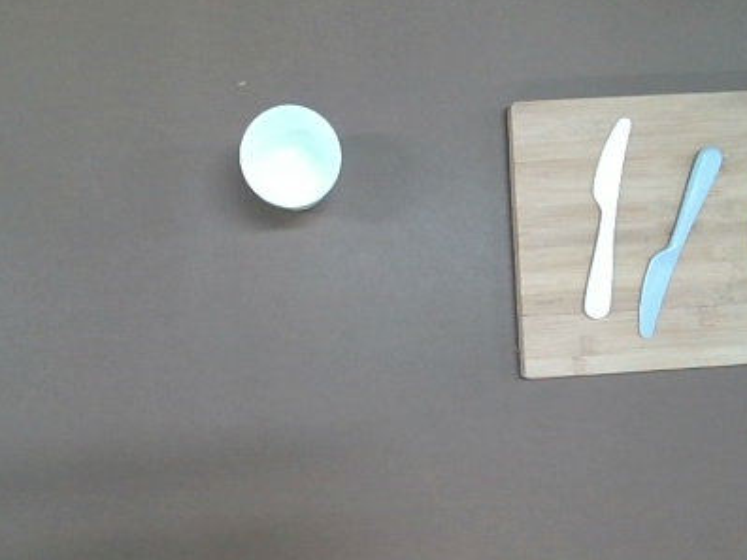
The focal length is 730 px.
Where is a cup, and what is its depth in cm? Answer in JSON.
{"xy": [289, 142], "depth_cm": 56.2}
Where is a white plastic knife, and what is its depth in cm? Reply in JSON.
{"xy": [608, 180], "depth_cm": 63.1}
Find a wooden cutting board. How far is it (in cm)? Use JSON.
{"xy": [734, 308], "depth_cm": 64.8}
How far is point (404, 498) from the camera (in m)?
0.659
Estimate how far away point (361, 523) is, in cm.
65.9
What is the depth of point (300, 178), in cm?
56.6
